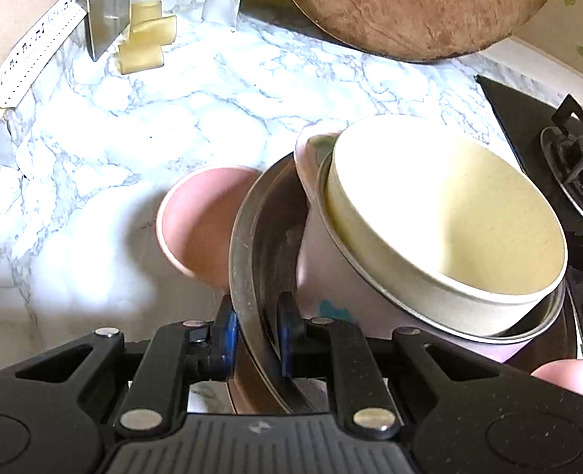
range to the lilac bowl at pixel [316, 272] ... 14.3 cm
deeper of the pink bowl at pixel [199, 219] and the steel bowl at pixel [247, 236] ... the pink bowl
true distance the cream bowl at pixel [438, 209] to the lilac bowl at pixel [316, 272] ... 8.5 cm
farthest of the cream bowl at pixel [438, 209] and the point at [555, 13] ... the point at [555, 13]
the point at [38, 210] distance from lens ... 23.3 cm
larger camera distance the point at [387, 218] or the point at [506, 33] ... the point at [506, 33]
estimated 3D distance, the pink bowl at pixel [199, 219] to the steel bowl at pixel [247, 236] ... 6.5 cm
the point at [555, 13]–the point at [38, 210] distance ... 77.6 cm
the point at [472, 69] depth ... 53.4 cm
